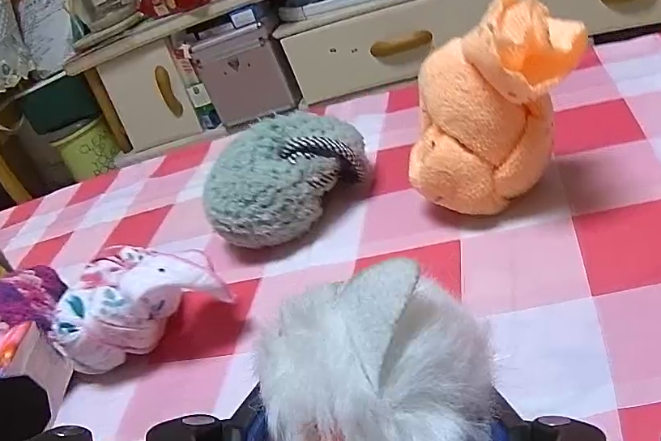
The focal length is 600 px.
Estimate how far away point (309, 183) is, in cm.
30.1
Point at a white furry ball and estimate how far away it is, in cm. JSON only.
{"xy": [373, 399], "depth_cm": 9.8}
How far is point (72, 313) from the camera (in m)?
0.255
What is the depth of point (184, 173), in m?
0.454
